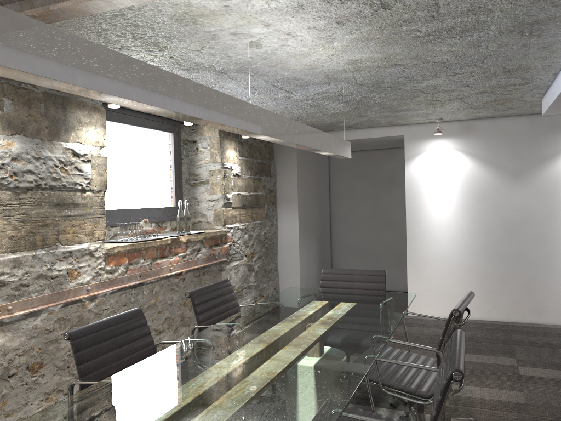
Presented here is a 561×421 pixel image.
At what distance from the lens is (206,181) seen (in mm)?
4884

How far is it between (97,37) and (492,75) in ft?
8.18

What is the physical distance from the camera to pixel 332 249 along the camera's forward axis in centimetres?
723

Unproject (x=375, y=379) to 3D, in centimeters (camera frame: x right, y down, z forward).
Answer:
(47, 84, 241)

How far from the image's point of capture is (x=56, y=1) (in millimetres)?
1775

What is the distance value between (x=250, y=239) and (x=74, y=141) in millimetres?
2588

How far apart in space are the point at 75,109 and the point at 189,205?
77.7 inches

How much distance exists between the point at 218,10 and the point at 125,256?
6.62 ft

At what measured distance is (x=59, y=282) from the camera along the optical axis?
2.91m

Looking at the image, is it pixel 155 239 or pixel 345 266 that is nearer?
pixel 155 239

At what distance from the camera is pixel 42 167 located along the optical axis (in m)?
2.81

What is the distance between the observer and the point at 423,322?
5196 millimetres

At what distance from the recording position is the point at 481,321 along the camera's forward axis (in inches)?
203

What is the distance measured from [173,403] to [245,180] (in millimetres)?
3797

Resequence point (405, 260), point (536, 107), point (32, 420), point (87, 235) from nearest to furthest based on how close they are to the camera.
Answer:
1. point (32, 420)
2. point (87, 235)
3. point (536, 107)
4. point (405, 260)

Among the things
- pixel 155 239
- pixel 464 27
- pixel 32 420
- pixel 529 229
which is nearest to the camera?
pixel 32 420

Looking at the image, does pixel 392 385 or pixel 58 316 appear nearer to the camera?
pixel 392 385

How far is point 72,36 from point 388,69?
232cm

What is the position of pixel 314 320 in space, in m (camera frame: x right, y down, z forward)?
(0.18, 0.59, 2.59)

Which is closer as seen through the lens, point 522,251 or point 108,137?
point 108,137

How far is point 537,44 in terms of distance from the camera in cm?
261

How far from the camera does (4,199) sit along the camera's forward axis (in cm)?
259

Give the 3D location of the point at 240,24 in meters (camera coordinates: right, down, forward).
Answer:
(-0.18, -0.84, 2.18)
